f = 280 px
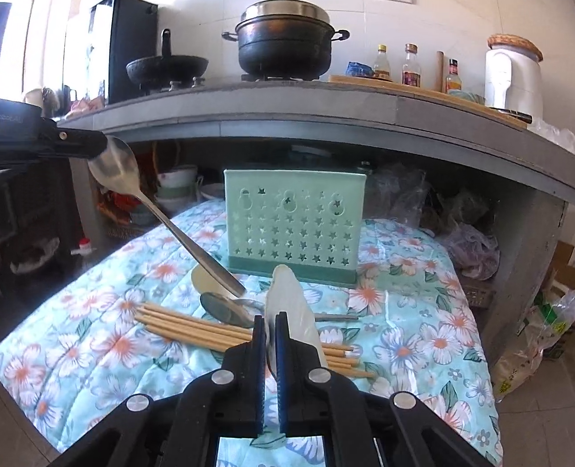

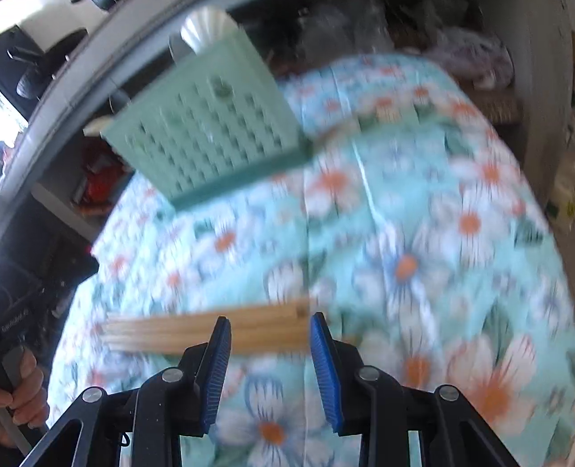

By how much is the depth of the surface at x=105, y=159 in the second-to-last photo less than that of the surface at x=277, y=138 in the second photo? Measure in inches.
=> 3.1 in.
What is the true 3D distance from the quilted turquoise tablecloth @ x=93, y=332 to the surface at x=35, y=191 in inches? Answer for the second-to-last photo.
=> 52.6 in.
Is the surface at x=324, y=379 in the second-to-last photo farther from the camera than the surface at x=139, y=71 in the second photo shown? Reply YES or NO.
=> NO.
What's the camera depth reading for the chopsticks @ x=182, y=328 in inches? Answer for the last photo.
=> 7.6 in.
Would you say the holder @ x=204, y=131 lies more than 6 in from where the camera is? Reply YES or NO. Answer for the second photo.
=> YES.
